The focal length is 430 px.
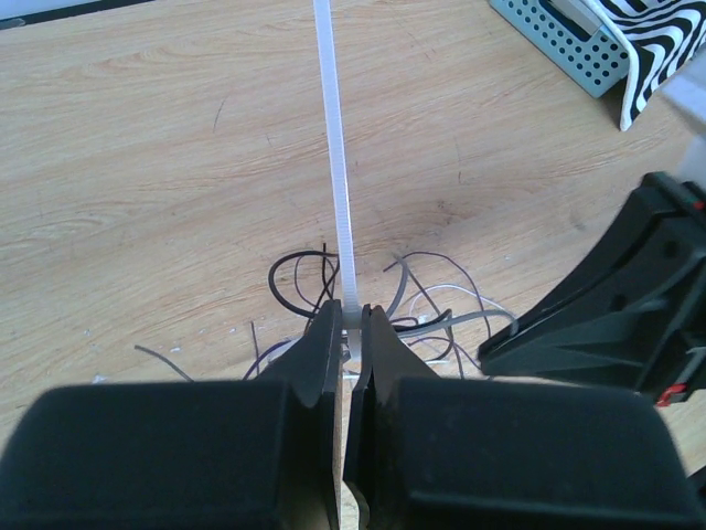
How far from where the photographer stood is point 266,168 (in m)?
0.45

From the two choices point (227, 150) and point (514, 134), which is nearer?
point (227, 150)

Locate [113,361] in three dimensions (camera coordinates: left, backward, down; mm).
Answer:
(211, -376, 84)

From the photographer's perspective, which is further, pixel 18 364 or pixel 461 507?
pixel 18 364

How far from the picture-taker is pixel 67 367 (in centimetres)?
36.9

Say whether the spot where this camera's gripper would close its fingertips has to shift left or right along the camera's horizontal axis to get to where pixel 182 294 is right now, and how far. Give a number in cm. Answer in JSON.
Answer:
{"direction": "left", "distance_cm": 15.3}

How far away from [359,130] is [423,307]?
0.683 feet

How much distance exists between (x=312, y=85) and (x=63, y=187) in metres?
0.28

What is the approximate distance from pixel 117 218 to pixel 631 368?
42.9 cm

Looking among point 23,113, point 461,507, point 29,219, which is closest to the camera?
point 461,507

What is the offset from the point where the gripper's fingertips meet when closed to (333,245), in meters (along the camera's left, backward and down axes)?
(0.014, -0.288, -0.039)

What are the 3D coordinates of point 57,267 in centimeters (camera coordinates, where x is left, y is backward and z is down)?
(27.1, -39.1, 0.1)

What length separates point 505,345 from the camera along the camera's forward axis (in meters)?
0.23

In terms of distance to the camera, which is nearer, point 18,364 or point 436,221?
point 18,364

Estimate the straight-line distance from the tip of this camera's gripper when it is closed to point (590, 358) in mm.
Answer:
151

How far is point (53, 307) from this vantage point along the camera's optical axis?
0.38 meters

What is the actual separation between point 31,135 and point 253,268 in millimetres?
259

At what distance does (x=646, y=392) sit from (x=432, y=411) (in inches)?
9.51

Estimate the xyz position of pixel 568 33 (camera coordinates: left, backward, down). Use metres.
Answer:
(-0.258, -0.512, -0.278)

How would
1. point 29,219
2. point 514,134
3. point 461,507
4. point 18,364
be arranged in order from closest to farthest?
point 461,507 → point 18,364 → point 29,219 → point 514,134

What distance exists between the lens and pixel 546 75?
547mm

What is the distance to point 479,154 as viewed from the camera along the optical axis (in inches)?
19.58

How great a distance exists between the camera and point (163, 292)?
0.40 meters

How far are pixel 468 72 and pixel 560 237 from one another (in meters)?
0.23

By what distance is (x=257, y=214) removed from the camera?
1.429ft

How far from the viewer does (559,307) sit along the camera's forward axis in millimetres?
223

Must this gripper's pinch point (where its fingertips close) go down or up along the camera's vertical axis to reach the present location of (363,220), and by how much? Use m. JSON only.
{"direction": "up", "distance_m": 0.066}
